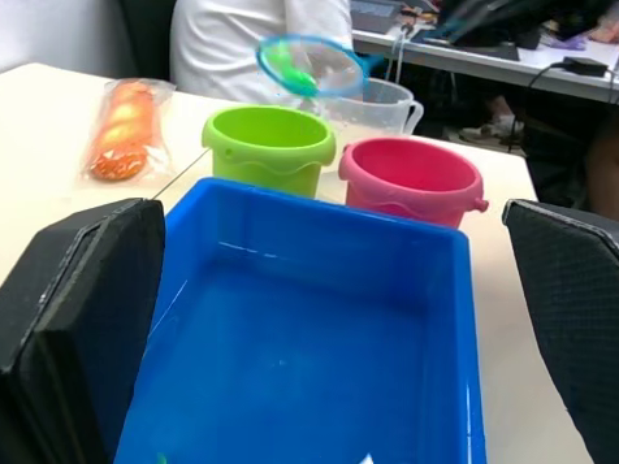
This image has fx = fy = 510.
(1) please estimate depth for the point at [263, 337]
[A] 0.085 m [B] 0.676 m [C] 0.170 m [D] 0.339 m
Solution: D
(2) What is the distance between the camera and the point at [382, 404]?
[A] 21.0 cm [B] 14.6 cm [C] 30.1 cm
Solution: C
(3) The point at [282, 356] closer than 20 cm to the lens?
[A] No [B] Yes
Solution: A
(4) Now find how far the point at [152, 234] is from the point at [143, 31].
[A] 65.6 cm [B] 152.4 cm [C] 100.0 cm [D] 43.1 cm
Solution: C
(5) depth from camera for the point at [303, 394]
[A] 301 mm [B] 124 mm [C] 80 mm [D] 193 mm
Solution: A
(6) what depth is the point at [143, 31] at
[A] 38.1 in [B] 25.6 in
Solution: A
